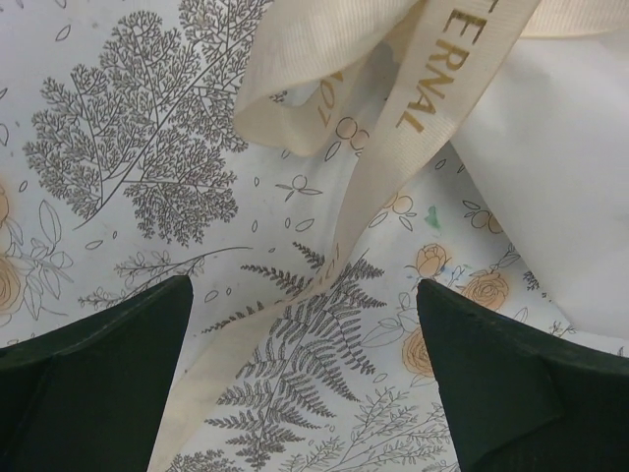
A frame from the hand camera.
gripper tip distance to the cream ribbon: 0.093 meters
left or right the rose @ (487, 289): right
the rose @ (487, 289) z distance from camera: 0.207 meters
